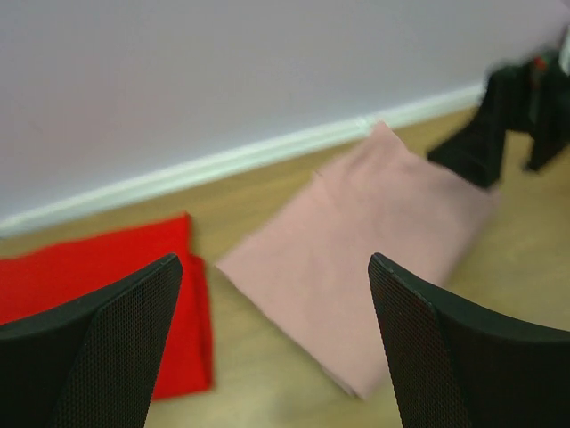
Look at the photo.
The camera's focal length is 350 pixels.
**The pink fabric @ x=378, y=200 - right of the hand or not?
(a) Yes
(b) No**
(a)

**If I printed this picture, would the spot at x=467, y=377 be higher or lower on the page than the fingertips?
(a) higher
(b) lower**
(b)

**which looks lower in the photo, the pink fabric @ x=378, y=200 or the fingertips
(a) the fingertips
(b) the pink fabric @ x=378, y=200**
(a)

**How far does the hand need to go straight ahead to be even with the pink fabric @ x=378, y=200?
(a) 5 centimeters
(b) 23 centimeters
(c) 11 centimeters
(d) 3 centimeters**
(b)

